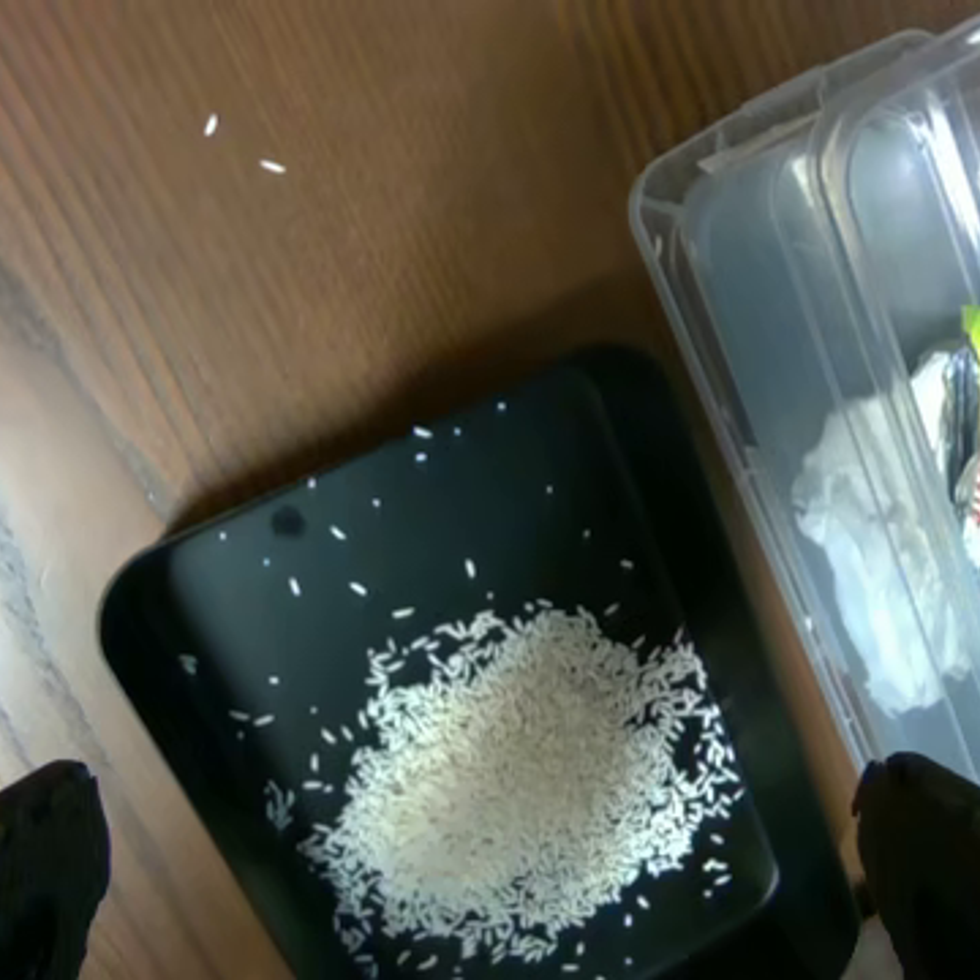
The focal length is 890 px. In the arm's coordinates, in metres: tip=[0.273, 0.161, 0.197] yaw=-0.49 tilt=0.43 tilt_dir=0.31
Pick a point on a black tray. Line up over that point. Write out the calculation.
Black tray: at (545, 488)
Where the gripper would land: (283, 499)
Error right in the image ≈ 0.093 m
Error up in the image ≈ 0.001 m
Image right, in the arm's axes = (cos(yaw), sin(yaw)) = (cos(-0.49), sin(-0.49)) = (0.882, -0.471)
Image up, in the arm's axes = (-sin(yaw), cos(yaw)) = (0.471, 0.882)
Move = error right × image right + error up × image up = 0.093 × (0.882, -0.471) + 0.001 × (0.471, 0.882) = (0.082, -0.043) m
New position = tip + move = (0.273, 0.161) + (0.082, -0.043) = (0.355, 0.118) m
Length of the move = √(0.082² + (-0.043)²) = 0.093 m
Lined up before moving (within 0.02 m)? 0.093 ≥ 0.02, so no
